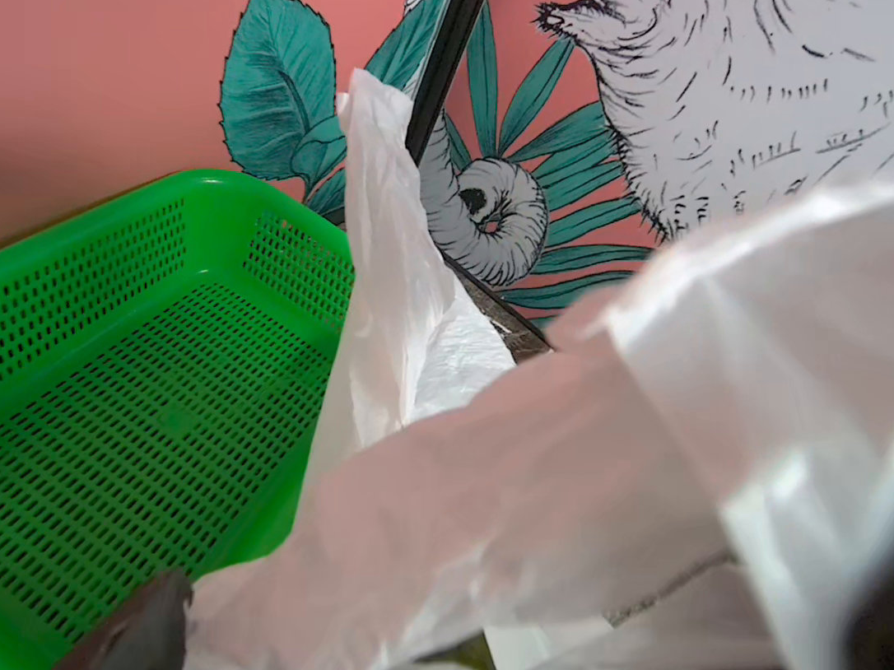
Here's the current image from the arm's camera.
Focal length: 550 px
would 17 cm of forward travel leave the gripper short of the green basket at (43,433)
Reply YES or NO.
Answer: YES
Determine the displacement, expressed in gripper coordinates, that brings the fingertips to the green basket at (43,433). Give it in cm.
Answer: Left: 27.8 cm / down: 18.3 cm / forward: 24.6 cm
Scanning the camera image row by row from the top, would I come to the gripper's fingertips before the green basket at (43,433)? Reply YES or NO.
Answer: NO
